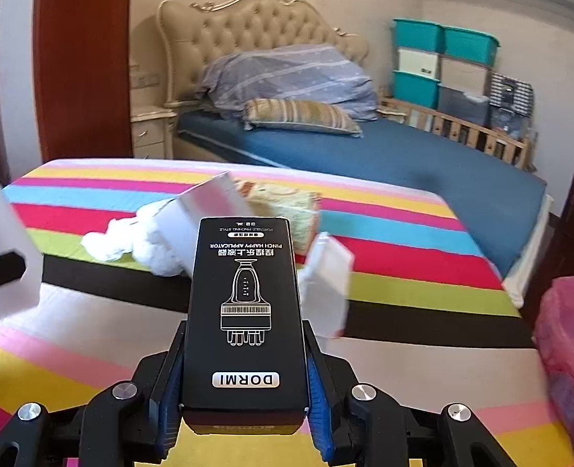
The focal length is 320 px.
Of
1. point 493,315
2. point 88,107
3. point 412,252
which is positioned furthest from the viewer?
point 88,107

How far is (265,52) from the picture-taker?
179.4 centimetres

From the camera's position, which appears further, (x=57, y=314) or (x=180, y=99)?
(x=180, y=99)

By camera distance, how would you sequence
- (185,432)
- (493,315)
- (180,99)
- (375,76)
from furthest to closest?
(375,76) → (180,99) → (493,315) → (185,432)

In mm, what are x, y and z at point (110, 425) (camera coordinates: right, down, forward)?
(-40, 44, 56)

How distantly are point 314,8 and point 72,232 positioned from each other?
9.102ft

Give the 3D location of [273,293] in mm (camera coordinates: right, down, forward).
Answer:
(-5, 21, 111)

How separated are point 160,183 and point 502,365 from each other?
49.3 centimetres

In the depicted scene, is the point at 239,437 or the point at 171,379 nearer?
the point at 171,379

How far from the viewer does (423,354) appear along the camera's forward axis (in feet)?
0.74

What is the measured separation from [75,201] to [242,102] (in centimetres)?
146.8

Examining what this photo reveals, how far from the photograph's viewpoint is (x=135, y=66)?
1.67 m

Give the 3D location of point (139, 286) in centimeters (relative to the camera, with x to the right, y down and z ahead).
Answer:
(-12.8, 4.6, 25.8)

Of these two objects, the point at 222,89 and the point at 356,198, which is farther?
the point at 222,89

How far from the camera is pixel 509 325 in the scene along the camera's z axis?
10.26 inches

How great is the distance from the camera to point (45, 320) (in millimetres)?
204

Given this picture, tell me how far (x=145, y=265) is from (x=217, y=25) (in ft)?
7.04

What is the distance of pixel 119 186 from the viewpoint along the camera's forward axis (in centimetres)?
44.6

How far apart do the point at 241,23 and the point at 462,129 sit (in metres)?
2.32

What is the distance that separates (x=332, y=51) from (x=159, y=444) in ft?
8.03

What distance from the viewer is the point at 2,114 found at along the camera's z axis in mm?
1039

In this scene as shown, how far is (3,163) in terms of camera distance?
47.44 inches

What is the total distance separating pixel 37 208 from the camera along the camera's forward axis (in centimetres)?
37.1
